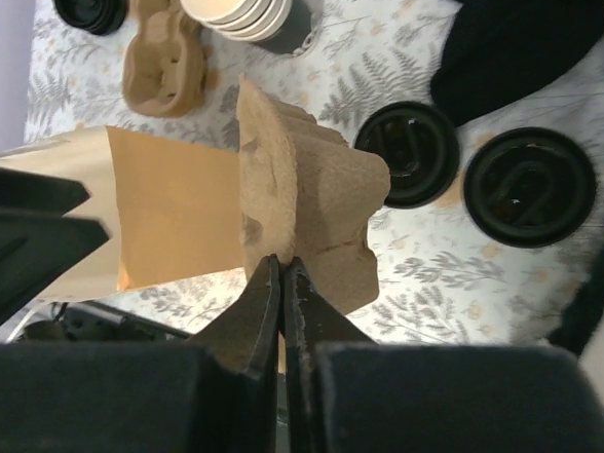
Taking depth into account, the black lid located at 530,176 and the paper bag located at 161,183 are twenty-seven centimetres apart.
Along the camera's viewing axis, the brown pulp cup carrier located at 164,58 is fifty-nine centimetres out.
The black lid located at 530,176 is approximately nine centimetres in width.
